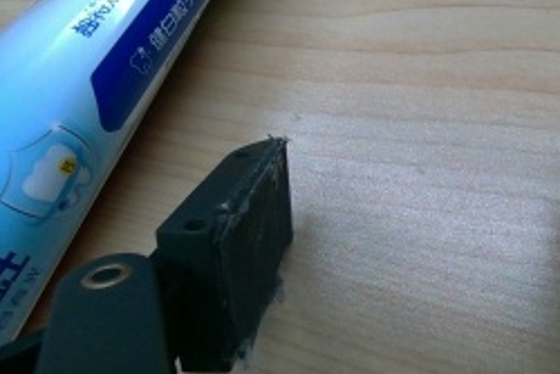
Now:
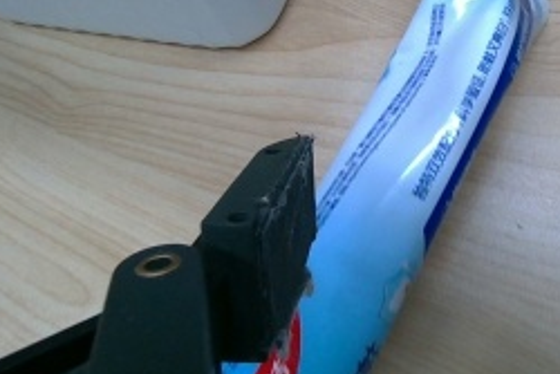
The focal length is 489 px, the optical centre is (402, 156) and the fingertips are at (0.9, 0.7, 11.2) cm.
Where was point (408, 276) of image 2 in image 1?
[67, 146]
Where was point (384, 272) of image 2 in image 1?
[14, 134]
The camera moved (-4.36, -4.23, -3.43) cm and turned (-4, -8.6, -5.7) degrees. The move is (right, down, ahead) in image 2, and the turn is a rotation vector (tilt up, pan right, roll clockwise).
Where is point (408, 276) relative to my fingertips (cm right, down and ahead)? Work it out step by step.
Match in image 1: (67, 146)
Lens distortion: small
Without the rotation = (67, 146) rotated by (4, 8.6, 5.7) degrees = (168, 87)
Parallax in x = 168 − 408 = -240 px
Pixels from centre = 168 − 402 = -234 px
Depth = (focal length × move right − pixels from centre × move ahead) ÷ parallax = (489 × (-4.36) − (-234) × (-3.43)) ÷ (-240) = (-2132.04 − 802.62) ÷ (-240) = -2934.66 ÷ (-240) = 12.2 cm
Right of the camera = (x − centre x) × depth ÷ focal length = (408 − 402) × 12.2 ÷ 489 = 0.1 cm
Down from the camera = (y − centre y) × depth ÷ focal length = (276 − 156) × 12.2 ÷ 489 = 3.0 cm
From the fingertips = (right, down, depth) − fingertips = (0.1, 3.0, 12.2) − (0.9, 0.7, 11.2) = (-0.8, 2.3, 1.0) cm
Would the fingertips close on that exact spot? no
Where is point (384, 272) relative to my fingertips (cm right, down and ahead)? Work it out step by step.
Match in image 1: (14, 134)
Lens distortion: small
Without the rotation = (14, 134) rotated by (4, 8.6, 5.7) degrees = (124, 72)
Parallax in x = 124 − 384 = -260 px
Pixels from centre = 124 − 402 = -278 px
Depth = (focal length × move right − pixels from centre × move ahead) ÷ parallax = (489 × (-4.36) − (-278) × (-3.43)) ÷ (-260) = (-2132.04 − 953.54) ÷ (-260) = -3085.58 ÷ (-260) = 11.9 cm
Right of the camera = (x − centre x) × depth ÷ focal length = (384 − 402) × 11.9 ÷ 489 = -0.4 cm
Down from the camera = (y − centre y) × depth ÷ focal length = (272 − 156) × 11.9 ÷ 489 = 2.8 cm
From the fingertips = (right, down, depth) − fingertips = (-0.4, 2.8, 11.9) − (0.9, 0.7, 11.2) = (-1.3, 2.1, 0.7) cm
Would the fingertips close on that exact spot? no
